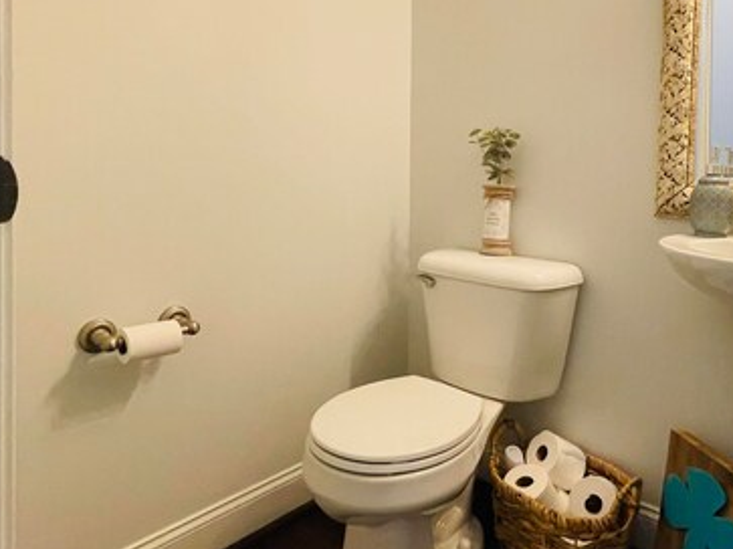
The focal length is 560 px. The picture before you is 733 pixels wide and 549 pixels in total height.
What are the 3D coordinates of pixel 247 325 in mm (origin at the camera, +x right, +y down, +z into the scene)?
(-294, 120, 1558)

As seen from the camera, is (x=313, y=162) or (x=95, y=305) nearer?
(x=95, y=305)

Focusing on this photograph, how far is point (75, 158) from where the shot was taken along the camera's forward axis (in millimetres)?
1230

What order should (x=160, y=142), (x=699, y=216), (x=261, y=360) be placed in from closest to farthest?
(x=699, y=216) → (x=160, y=142) → (x=261, y=360)

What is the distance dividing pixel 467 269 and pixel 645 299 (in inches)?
17.9

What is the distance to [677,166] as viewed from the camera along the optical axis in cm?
120

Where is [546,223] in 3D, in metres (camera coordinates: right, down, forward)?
(0.51, -0.15, 1.51)

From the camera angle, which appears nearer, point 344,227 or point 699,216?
point 699,216

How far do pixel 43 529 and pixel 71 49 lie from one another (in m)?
0.97

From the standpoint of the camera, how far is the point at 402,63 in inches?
69.7

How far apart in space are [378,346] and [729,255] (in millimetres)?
1151

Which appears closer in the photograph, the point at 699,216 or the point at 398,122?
the point at 699,216

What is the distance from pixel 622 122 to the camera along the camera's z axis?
130cm

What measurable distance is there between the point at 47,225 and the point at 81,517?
62 cm

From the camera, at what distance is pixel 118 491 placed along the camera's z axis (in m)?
1.41

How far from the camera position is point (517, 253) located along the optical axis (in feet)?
5.19

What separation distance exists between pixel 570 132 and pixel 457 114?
394 millimetres

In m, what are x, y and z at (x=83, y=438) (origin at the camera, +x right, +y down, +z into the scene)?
(-0.58, 0.33, 1.35)

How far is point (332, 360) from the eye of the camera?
69.5 inches

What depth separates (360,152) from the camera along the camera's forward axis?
172 cm

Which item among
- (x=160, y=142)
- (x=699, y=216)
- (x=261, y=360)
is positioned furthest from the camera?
(x=261, y=360)

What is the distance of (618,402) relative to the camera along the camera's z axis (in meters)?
1.43

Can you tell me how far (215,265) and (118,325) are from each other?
0.82 ft
